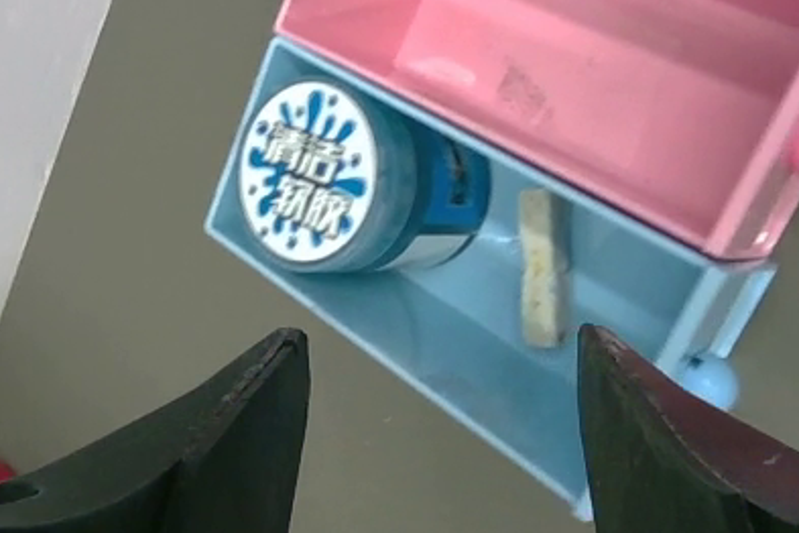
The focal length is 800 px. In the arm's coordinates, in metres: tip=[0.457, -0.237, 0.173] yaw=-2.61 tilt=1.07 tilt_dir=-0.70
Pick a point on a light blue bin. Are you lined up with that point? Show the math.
Light blue bin: at (438, 324)
Spot straight below the gripper: (667, 339)
Gap right in the picture ≈ -0.078 m
Gap up in the picture ≈ 0.005 m
Picture right, in the arm's axes = (cos(yaw), sin(yaw)) = (cos(-2.61), sin(-2.61)) = (-0.862, -0.507)
Picture up, in the arm's axes = (-sin(yaw), cos(yaw)) = (0.507, -0.862)
Move = gap right · picture right + gap up · picture up = -0.078 · (-0.862, -0.507) + 0.005 · (0.507, -0.862) = (0.070, 0.035) m
New position = tip + move = (0.457, -0.237) + (0.070, 0.035) = (0.527, -0.202) m
Distance to move = √(0.070² + 0.035²) = 0.078 m
Lined up (within 0.02 m)? 0.078 ≥ 0.02, so no
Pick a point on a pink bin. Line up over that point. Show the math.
Pink bin: at (663, 60)
Spot straight below the gripper: (667, 339)
Gap right in the picture ≈ 0.004 m
Gap up in the picture ≈ 0.095 m
Picture right, in the arm's axes = (cos(yaw), sin(yaw)) = (cos(-2.61), sin(-2.61)) = (-0.862, -0.507)
Picture up, in the arm's axes = (-sin(yaw), cos(yaw)) = (0.507, -0.862)
Move = gap right · picture right + gap up · picture up = 0.004 · (-0.862, -0.507) + 0.095 · (0.507, -0.862) = (0.045, -0.084) m
New position = tip + move = (0.457, -0.237) + (0.045, -0.084) = (0.502, -0.321) m
Distance to move = √(0.045² + (-0.084)²) = 0.095 m
Lined up before moving (within 0.02 m)? 0.095 ≥ 0.02, so no
